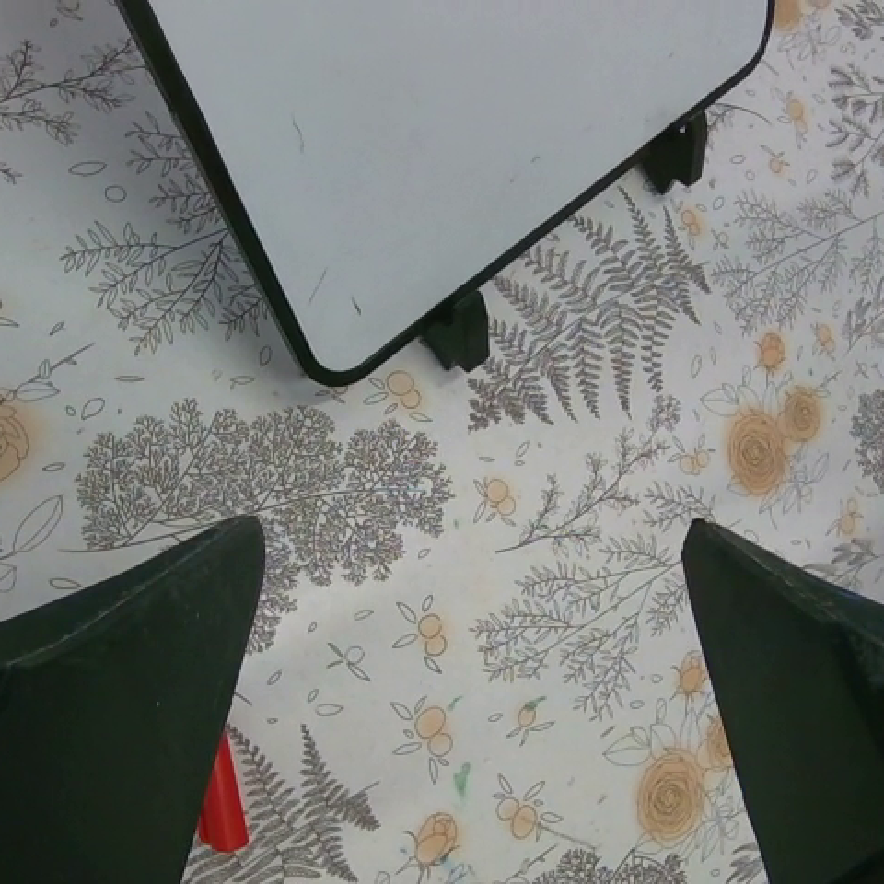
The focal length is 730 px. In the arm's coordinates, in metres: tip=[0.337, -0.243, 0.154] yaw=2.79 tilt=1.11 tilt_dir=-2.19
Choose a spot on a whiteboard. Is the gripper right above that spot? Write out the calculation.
Whiteboard: pixel (398, 139)
Spot straight below the gripper: (306, 548)
Error right in the image ≈ 0.005 m
Error up in the image ≈ 0.124 m
Image right, in the arm's axes = (cos(yaw), sin(yaw)) = (cos(2.79), sin(2.79)) = (-0.939, 0.344)
Image up, in the arm's axes = (-sin(yaw), cos(yaw)) = (-0.344, -0.939)
Move = error right × image right + error up × image up = 0.005 × (-0.939, 0.344) + 0.124 × (-0.344, -0.939) = (-0.047, -0.115) m
New position = tip + move = (0.337, -0.243) + (-0.047, -0.115) = (0.290, -0.358) m
Length of the move = √((-0.047)² + (-0.115)²) = 0.124 m
Lined up (within 0.02 m)? 0.124 ≥ 0.02, so no
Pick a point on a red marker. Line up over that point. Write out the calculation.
Red marker: pixel (223, 818)
Spot straight below the gripper: (306, 548)
Error right in the image ≈ -0.024 m
Error up in the image ≈ -0.089 m
Image right, in the arm's axes = (cos(yaw), sin(yaw)) = (cos(2.79), sin(2.79)) = (-0.939, 0.344)
Image up, in the arm's axes = (-sin(yaw), cos(yaw)) = (-0.344, -0.939)
Move = error right × image right + error up × image up = -0.024 × (-0.939, 0.344) + (-0.089) × (-0.344, -0.939) = (0.053, 0.075) m
New position = tip + move = (0.337, -0.243) + (0.053, 0.075) = (0.390, -0.168) m
Length of the move = √(0.053² + 0.075²) = 0.092 m
Lined up to begin with (within 0.02 m)? 0.092 ≥ 0.02, so no
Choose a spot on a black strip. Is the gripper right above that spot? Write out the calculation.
Black strip: pixel (525, 244)
Spot straight below the gripper: (306, 548)
Error right in the image ≈ 0.074 m
Error up in the image ≈ 0.121 m
Image right, in the arm's axes = (cos(yaw), sin(yaw)) = (cos(2.79), sin(2.79)) = (-0.939, 0.344)
Image up, in the arm's axes = (-sin(yaw), cos(yaw)) = (-0.344, -0.939)
Move = error right × image right + error up × image up = 0.074 × (-0.939, 0.344) + 0.121 × (-0.344, -0.939) = (-0.111, -0.088) m
New position = tip + move = (0.337, -0.243) + (-0.111, -0.088) = (0.226, -0.331) m
Length of the move = √((-0.111)² + (-0.088)²) = 0.142 m
Lined up (within 0.02 m)? 0.142 ≥ 0.02, so no
